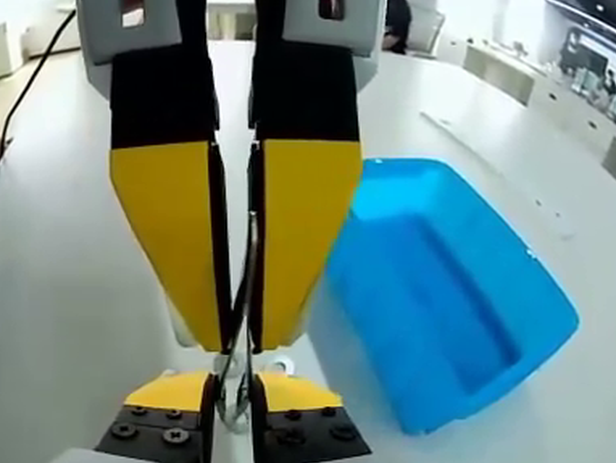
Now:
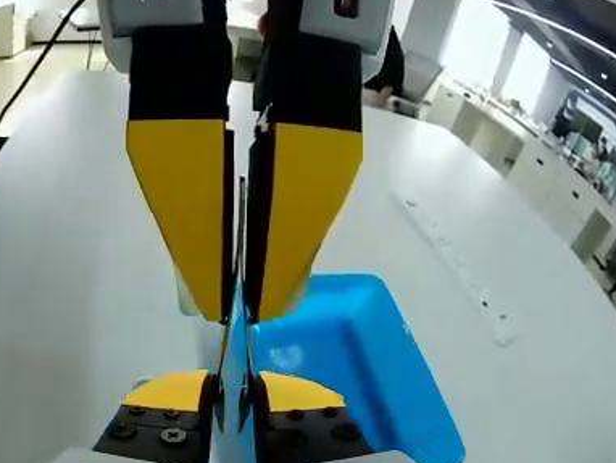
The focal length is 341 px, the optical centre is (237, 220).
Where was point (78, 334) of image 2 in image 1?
[138, 261]
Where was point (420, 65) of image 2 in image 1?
[420, 16]
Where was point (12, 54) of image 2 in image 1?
[11, 71]
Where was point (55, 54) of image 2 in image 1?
[51, 64]
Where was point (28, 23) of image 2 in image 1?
[22, 39]
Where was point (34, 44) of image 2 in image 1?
[31, 58]
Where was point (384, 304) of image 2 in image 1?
[455, 186]
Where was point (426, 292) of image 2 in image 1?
[483, 193]
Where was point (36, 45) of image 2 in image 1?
[32, 60]
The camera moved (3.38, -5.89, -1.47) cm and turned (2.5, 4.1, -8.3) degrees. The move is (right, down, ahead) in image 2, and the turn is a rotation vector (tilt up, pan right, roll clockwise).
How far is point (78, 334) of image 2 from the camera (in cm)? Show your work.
Match in image 1: (138, 261)
Lens distortion: too large to triangulate
Estimated depth: about 22.1 cm
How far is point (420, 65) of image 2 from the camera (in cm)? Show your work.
Match in image 1: (420, 16)
Lens distortion: too large to triangulate
Estimated depth: about 188.0 cm
